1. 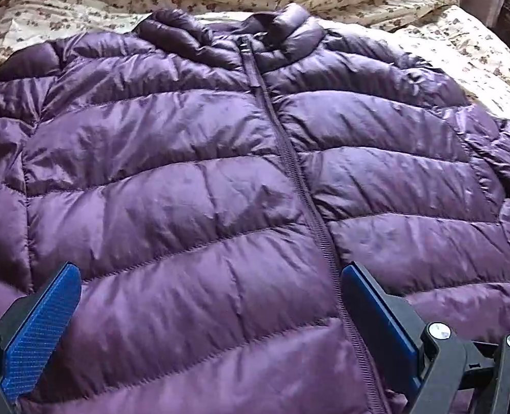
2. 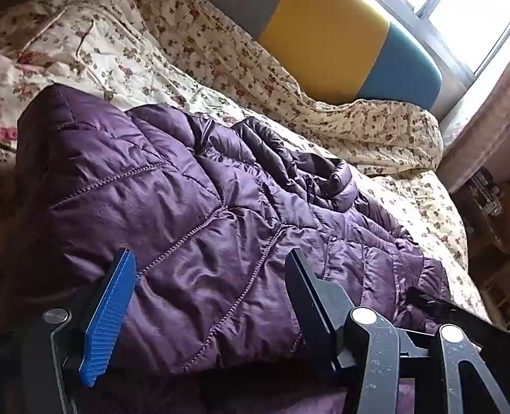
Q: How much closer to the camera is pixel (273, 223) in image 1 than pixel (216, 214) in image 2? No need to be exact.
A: 3 centimeters
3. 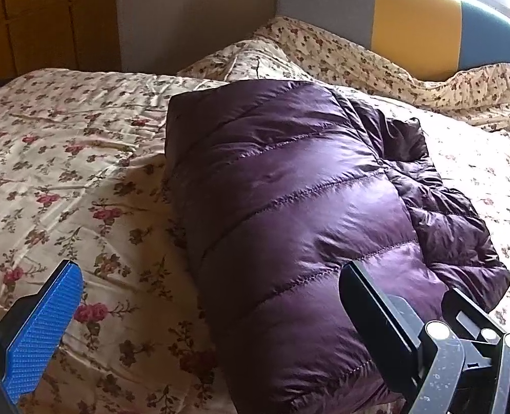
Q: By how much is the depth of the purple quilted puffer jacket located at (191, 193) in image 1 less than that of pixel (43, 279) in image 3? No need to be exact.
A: 8 centimeters
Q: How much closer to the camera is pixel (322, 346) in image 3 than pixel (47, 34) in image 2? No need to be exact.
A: 20 centimeters
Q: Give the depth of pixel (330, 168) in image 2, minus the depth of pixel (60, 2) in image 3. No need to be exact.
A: -58 centimeters
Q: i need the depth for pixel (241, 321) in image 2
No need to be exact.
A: 17 centimeters
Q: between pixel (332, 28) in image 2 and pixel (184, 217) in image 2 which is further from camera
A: Pixel (332, 28) in image 2
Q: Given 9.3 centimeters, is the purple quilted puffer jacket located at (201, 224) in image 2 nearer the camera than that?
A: No
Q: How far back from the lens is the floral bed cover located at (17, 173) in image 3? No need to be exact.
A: 35 centimeters
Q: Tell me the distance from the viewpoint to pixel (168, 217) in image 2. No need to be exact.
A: 15 centimeters
